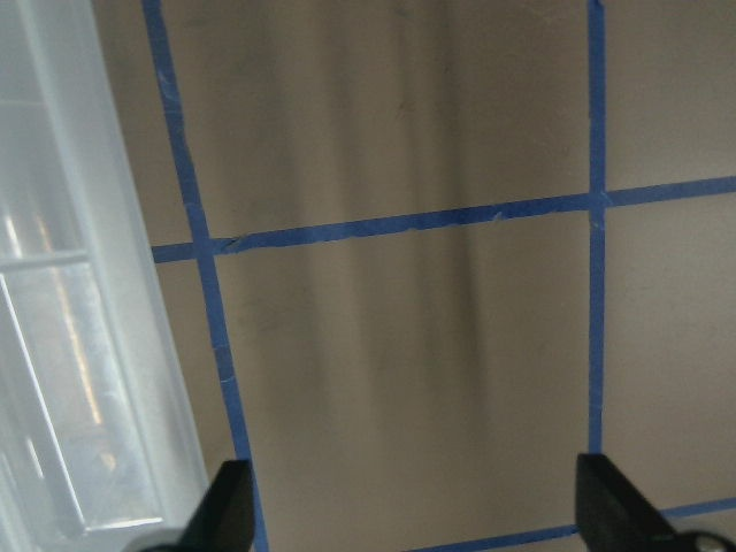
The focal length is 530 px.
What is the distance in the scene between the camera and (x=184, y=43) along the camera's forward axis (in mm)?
283

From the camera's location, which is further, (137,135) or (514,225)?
(514,225)

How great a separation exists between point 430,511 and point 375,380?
0.110 metres

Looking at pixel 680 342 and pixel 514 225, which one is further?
pixel 680 342

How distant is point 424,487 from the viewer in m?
0.369

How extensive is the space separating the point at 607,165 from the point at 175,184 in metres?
0.253

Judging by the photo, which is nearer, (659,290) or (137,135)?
(137,135)

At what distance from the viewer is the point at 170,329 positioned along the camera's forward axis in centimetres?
32.4

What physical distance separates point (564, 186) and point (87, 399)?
1.044 feet

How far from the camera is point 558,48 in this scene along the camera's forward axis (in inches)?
11.81

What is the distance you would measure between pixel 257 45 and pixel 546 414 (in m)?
0.292

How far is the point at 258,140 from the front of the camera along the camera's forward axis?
0.299 m

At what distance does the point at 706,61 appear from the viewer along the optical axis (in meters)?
0.309

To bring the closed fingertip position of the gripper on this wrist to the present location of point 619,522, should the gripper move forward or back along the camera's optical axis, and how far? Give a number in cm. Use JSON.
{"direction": "back", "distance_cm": 4.2}

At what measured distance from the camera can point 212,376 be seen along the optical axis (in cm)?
33.4

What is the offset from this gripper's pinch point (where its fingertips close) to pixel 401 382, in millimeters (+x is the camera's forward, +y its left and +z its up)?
(187, -9, -11)

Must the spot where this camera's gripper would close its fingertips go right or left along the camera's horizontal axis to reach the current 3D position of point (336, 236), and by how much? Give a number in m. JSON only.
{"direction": "left", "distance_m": 0.032}

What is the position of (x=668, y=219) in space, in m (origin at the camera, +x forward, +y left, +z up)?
(0.332, -0.186, 0.036)

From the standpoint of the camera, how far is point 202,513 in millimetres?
117

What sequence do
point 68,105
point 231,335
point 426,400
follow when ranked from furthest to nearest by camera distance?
point 426,400 > point 231,335 > point 68,105

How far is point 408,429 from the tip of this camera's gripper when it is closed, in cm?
20.2

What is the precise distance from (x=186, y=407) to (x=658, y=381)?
1.027 feet

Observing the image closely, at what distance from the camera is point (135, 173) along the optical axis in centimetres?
29.8

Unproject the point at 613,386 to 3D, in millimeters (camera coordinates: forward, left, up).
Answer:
(361, -164, -75)

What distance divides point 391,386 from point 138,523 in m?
0.192

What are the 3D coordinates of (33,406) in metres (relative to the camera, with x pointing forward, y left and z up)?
(0.327, 0.206, -0.080)

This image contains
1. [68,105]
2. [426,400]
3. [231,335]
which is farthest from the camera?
[426,400]
